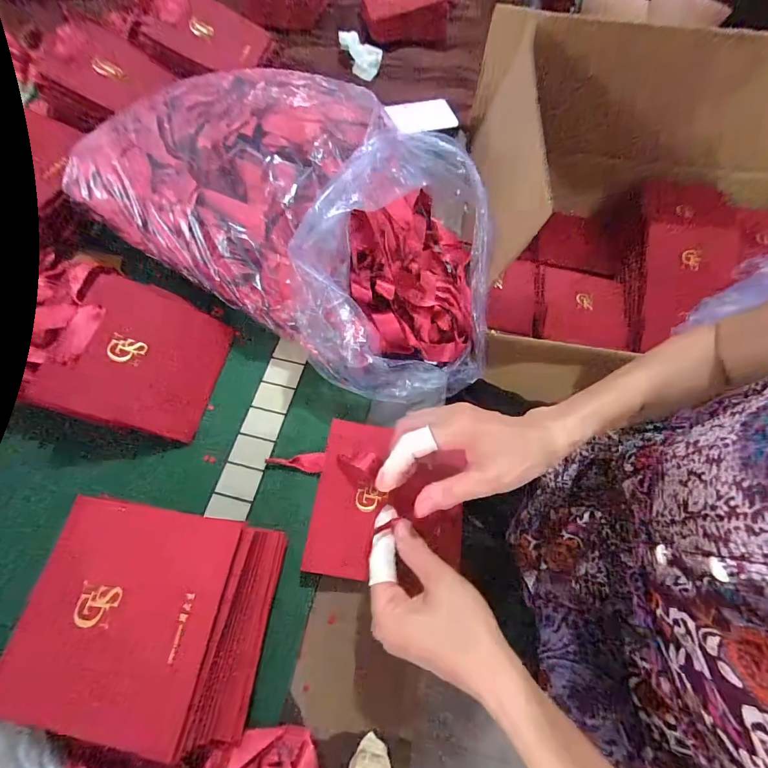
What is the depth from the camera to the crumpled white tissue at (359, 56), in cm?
69.0
